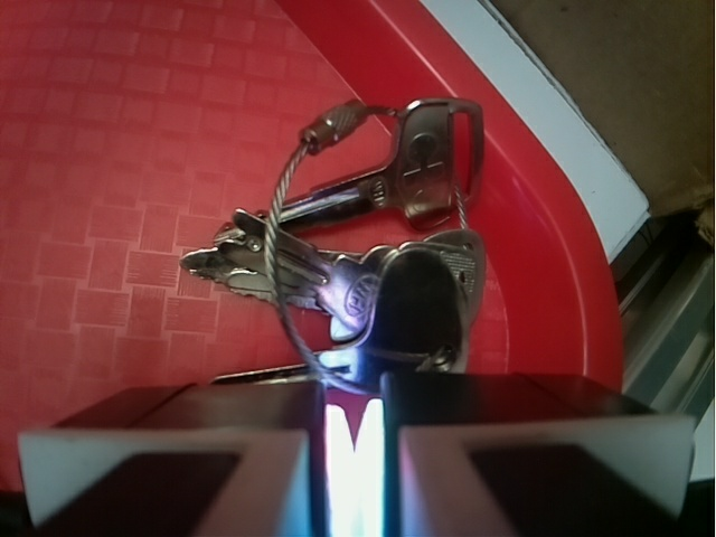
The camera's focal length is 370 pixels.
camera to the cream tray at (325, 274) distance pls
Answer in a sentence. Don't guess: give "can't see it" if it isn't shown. can't see it
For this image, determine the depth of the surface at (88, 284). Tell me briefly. Close to 69 mm.
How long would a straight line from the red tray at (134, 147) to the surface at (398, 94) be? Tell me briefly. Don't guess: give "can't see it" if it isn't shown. Roughly 58 mm.
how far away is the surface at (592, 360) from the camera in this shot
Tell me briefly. Roughly 71 mm.
